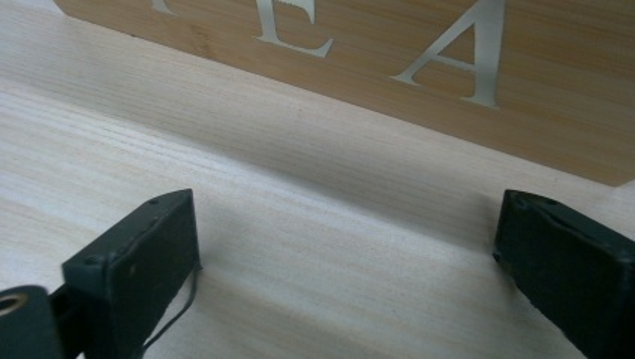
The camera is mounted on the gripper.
<question>What's the z-distance of the point at 436,50 from the camera in inches? Use a full sentence.</question>
<answer>The estimated depth of the point at 436,50 from the camera is 3.5 in.</answer>
<question>What's the depth to the point at 536,264 in inches? Use a full sentence.</question>
<answer>The image puts the point at 536,264 at a depth of 2.8 in.</answer>
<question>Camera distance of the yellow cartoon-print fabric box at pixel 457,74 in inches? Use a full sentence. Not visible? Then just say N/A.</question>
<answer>N/A</answer>
